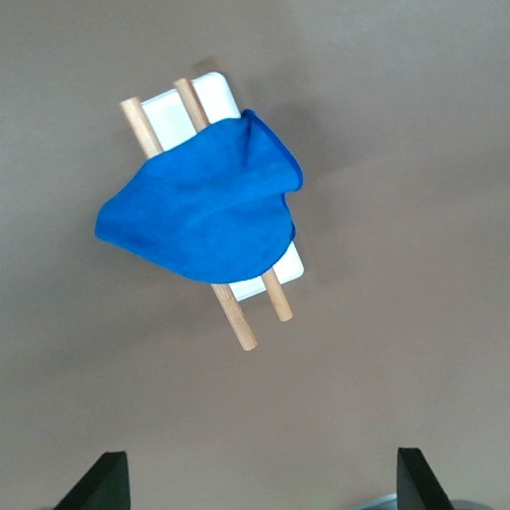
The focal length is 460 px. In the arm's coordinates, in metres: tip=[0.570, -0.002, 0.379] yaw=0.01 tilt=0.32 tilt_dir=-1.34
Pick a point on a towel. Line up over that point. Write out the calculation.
Towel: at (202, 211)
Spot straight below the gripper: (260, 245)
Gap right in the image ≈ -0.044 m
Gap up in the image ≈ 0.038 m
Image right, in the arm's axes = (cos(yaw), sin(yaw)) = (cos(0.01), sin(0.01)) = (1.000, 0.010)
Image up, in the arm's axes = (-sin(yaw), cos(yaw)) = (-0.010, 1.000)
Move = gap right * image right + gap up * image up = -0.044 * (1.000, 0.010) + 0.038 * (-0.010, 1.000) = (-0.044, 0.038) m
New position = tip + move = (0.570, -0.002) + (-0.044, 0.038) = (0.526, 0.036) m
Distance to move = sqrt((-0.044)^2 + 0.038^2) = 0.058 m
Lined up already (within 0.02 m)? 0.058 >= 0.02, so no
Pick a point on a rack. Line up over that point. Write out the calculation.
Rack: at (191, 103)
Spot straight below the gripper: (260, 245)
Gap right in the image ≈ -0.051 m
Gap up in the image ≈ 0.118 m
Image right, in the arm's axes = (cos(yaw), sin(yaw)) = (cos(0.01), sin(0.01)) = (1.000, 0.010)
Image up, in the arm's axes = (-sin(yaw), cos(yaw)) = (-0.010, 1.000)
Move = gap right * image right + gap up * image up = -0.051 * (1.000, 0.010) + 0.118 * (-0.010, 1.000) = (-0.052, 0.117) m
New position = tip + move = (0.570, -0.002) + (-0.052, 0.117) = (0.518, 0.115) m
Distance to move = sqrt((-0.052)^2 + 0.117^2) = 0.128 m
Lined up already (within 0.02 m)? 0.128 >= 0.02, so no
